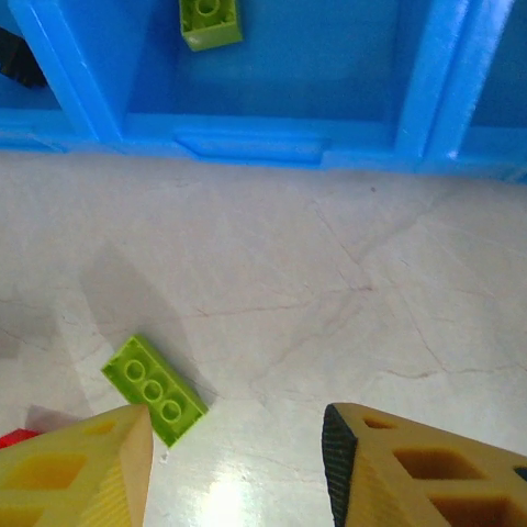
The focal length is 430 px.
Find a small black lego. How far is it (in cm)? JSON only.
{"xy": [0, 48], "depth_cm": 25.9}
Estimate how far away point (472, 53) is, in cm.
13.9
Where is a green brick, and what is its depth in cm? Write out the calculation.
Position in the image: (137, 370)
Endpoints: (118, 352), (189, 427)
Size in pixels = √((189 − 118)² + (427 − 352)²) = 103 px
True size ≈ 6.2 cm
Depth = focal length × true size ÷ size in pixels = 430 × 6.2 ÷ 103 = 25.9 cm
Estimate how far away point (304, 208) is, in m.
0.25
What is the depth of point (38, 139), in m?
0.23
